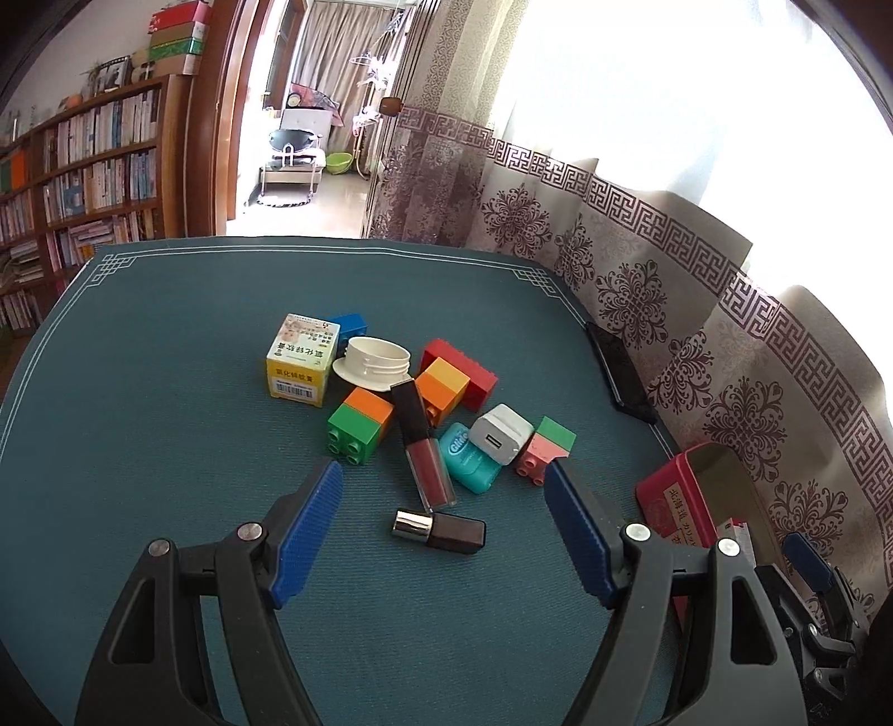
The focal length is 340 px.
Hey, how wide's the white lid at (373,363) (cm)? About 5.2 cm.
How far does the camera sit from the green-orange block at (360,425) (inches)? Roughly 8.6 in.
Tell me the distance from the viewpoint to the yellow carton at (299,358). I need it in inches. Depth: 8.8 in.
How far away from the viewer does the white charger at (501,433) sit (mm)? I'd estimate 235 mm.
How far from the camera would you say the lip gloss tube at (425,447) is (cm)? Depth: 22.1 cm.
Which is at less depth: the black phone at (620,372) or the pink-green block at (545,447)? The pink-green block is nearer.
